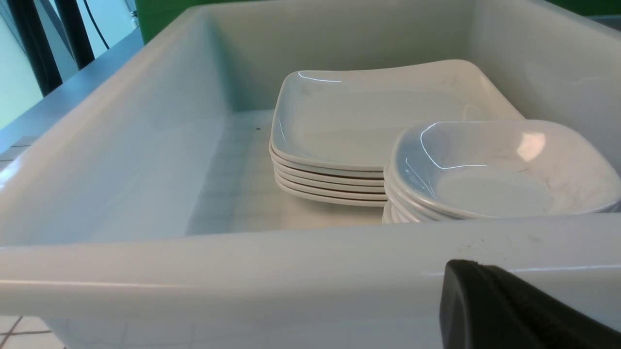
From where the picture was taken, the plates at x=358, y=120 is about 46 centimetres away.
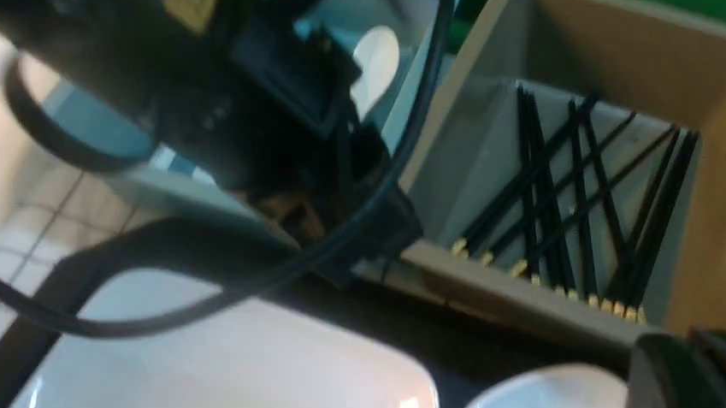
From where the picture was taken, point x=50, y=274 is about 52 centimetres away.
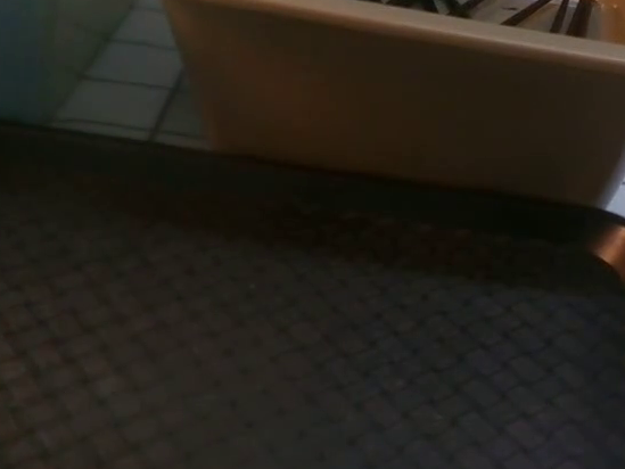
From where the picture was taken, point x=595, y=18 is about 57 centimetres away.
